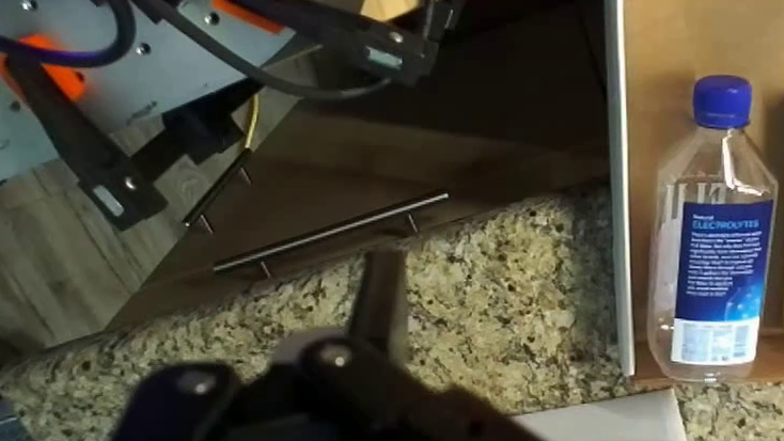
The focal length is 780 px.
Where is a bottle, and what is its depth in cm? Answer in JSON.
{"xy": [716, 182], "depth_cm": 42.2}
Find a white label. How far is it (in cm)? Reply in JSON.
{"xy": [707, 342], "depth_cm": 45.6}
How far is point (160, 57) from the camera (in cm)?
39.3
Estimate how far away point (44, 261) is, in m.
1.515
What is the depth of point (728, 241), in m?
0.429
